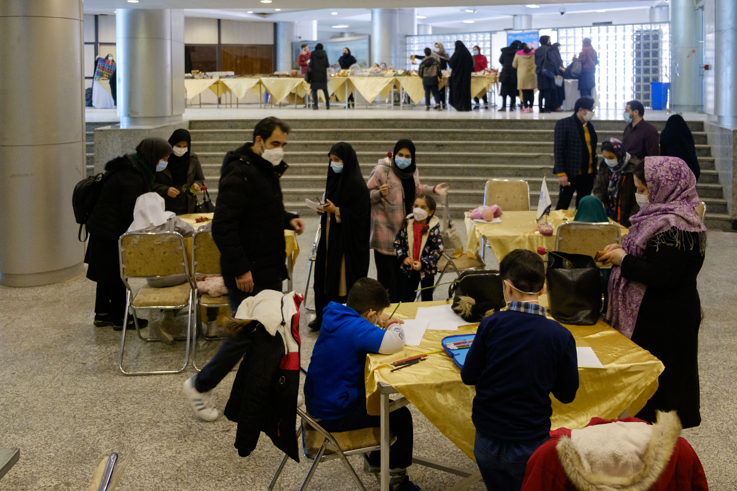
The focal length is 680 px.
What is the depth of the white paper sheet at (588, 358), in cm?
255.5
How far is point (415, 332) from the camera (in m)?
2.854
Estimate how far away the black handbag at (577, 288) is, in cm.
288.5
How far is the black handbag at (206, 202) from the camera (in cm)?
580.5
